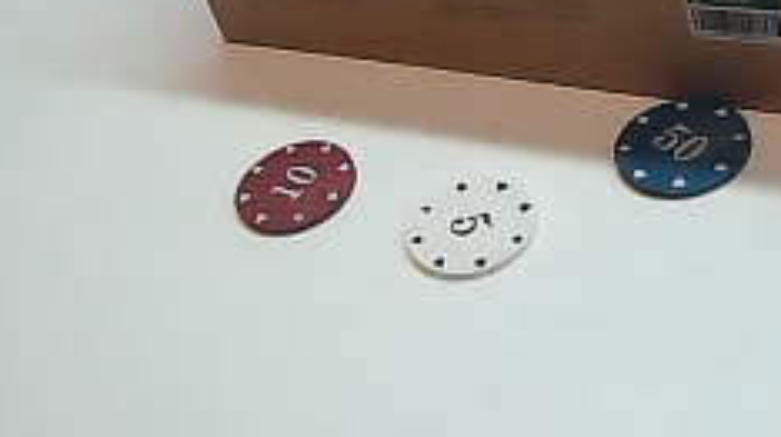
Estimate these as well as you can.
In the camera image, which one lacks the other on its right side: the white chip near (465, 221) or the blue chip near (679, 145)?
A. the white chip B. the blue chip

B. the blue chip

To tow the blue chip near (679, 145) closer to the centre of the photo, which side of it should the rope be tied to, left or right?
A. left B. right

A. left

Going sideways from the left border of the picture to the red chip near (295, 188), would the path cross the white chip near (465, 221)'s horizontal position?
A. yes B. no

B. no

